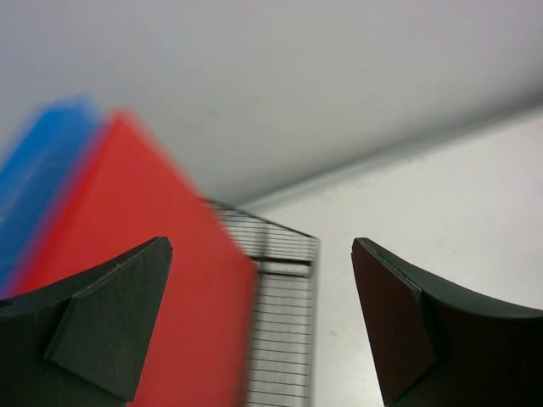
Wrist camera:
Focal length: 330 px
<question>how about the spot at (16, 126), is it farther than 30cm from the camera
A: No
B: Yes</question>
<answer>B</answer>
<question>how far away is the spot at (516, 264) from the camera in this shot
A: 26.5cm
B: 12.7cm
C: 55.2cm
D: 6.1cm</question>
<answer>C</answer>
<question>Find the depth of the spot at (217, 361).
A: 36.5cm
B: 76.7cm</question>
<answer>A</answer>
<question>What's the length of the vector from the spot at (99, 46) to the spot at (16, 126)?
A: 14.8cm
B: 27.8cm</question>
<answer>A</answer>
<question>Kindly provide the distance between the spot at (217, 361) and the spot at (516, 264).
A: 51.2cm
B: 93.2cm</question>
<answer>A</answer>
